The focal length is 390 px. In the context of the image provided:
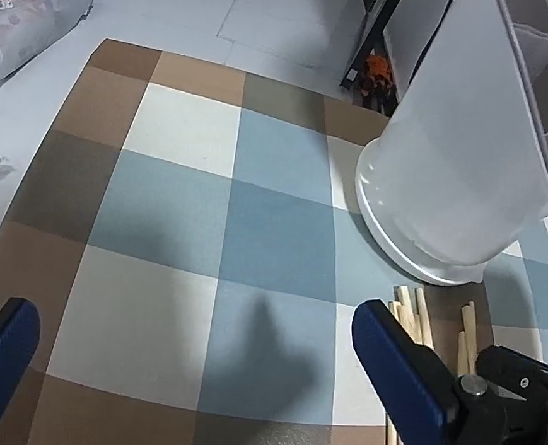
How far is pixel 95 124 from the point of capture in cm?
20.5

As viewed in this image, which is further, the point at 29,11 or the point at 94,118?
the point at 29,11

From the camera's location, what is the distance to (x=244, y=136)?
0.798ft

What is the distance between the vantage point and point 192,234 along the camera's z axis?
192mm

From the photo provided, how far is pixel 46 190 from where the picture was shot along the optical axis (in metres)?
0.17

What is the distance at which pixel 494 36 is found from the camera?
128 mm

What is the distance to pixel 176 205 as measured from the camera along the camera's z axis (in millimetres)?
198

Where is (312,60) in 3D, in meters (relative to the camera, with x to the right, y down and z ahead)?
(0.135, -0.499, 1.138)

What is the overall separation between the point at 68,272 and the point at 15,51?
31.78 inches

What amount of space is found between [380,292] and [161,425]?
5.43 inches

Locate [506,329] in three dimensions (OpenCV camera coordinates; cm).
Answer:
(17.3, 7.8, 24.0)

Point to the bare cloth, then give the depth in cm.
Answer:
[164,210], 19.3 cm

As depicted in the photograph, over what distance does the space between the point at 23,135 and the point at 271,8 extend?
998 mm

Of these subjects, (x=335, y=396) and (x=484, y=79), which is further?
(x=335, y=396)

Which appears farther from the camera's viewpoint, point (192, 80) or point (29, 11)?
point (29, 11)

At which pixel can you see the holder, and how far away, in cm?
(466,160), 16.4 cm

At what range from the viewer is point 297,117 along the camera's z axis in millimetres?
272

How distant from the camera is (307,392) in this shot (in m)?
0.17

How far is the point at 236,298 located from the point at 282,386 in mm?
48
